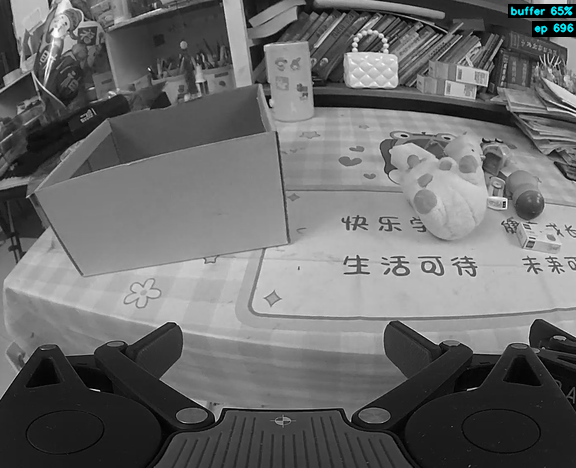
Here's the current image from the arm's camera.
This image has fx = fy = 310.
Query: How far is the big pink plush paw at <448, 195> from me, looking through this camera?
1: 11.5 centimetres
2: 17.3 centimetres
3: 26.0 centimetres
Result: 3
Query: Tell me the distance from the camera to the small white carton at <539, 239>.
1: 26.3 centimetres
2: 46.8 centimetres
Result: 1
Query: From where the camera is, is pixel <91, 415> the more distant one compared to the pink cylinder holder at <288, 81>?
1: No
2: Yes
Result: 1
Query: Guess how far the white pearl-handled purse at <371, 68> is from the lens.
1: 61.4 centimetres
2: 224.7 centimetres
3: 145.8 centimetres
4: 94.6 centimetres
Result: 1
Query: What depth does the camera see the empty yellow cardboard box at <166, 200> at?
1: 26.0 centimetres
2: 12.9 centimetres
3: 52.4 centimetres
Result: 1
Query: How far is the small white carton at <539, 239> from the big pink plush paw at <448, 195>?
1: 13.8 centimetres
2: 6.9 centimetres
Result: 1
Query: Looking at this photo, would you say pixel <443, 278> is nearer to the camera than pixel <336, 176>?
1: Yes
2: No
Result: 1
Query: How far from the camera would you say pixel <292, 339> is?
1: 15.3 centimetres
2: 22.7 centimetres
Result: 2
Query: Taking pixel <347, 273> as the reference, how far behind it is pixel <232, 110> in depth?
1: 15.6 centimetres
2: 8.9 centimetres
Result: 1
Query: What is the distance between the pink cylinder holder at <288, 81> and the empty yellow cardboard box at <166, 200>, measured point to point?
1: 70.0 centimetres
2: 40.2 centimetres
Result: 2
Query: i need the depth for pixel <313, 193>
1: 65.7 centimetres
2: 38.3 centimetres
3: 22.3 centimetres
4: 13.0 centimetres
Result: 2
